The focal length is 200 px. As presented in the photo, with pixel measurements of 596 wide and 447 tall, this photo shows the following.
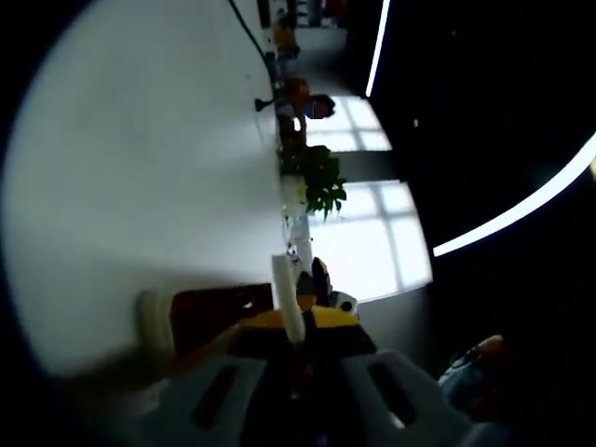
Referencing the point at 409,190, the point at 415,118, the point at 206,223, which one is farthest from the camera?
the point at 409,190

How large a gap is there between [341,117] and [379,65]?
1.453 metres

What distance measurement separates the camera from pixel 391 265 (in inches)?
98.71

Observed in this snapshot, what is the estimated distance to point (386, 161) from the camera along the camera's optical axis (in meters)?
3.063

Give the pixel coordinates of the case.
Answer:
(200,312)

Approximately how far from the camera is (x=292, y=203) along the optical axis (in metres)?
1.006

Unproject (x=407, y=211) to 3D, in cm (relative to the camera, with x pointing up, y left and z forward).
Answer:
(15.2, -164.4, 276.9)

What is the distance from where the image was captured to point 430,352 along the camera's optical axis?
2.016 m

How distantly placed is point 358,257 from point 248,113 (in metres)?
2.480

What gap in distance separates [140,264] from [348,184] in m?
3.007

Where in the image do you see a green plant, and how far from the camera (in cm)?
(322, 182), 102.9 cm

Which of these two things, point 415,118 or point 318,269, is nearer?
point 318,269

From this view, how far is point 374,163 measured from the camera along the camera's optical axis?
9.992ft

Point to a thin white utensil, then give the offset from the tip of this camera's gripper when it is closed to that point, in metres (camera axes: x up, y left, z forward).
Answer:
[288, 298], offset (0.015, 0.004, -0.040)

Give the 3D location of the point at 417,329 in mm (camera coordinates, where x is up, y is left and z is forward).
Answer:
(-1577, -1673, 2168)

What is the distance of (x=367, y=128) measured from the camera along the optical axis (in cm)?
335.7

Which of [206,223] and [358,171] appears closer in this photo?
[206,223]

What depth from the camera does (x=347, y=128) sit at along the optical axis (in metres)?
3.343

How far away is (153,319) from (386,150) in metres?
3.719

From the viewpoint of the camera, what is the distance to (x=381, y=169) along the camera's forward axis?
9.886ft
